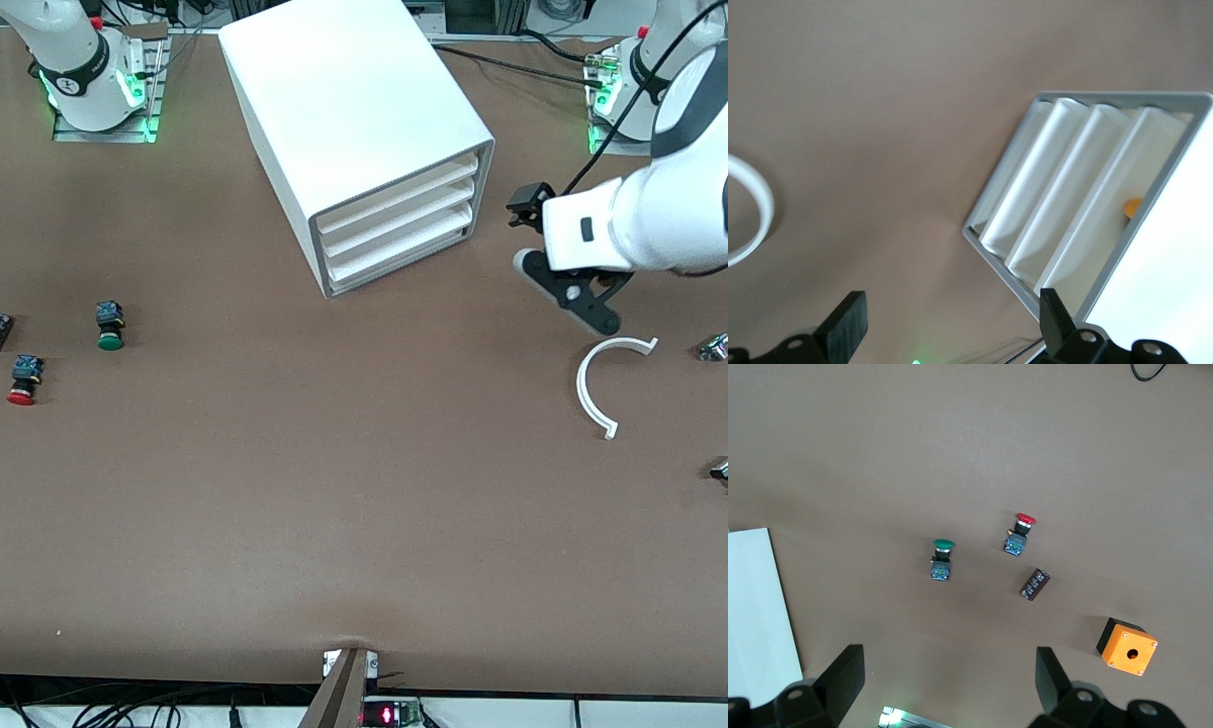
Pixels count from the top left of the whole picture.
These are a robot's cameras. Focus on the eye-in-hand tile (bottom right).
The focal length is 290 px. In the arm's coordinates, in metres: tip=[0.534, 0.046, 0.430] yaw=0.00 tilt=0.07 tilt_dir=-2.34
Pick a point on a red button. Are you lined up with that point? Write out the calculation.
Red button: at (1021, 535)
Going straight down, the gripper lands at: (975, 539)
Offset right in the picture ≈ 0.087 m
Offset up in the picture ≈ 0.013 m
Picture right, in the arm's axes = (cos(yaw), sin(yaw)) = (cos(0.00), sin(0.00)) = (1.000, 0.000)
Picture up, in the arm's axes = (-sin(yaw), cos(yaw)) = (0.000, 1.000)
Move = offset right × picture right + offset up × picture up = 0.087 × (1.000, 0.000) + 0.013 × (0.000, 1.000) = (0.087, 0.013) m
Target = tip + move = (0.534, 0.046) + (0.087, 0.013) = (0.621, 0.059) m
Length of the move = √(0.087² + 0.013²) = 0.088 m
Lined up (within 0.02 m)? 0.088 ≥ 0.02, so no
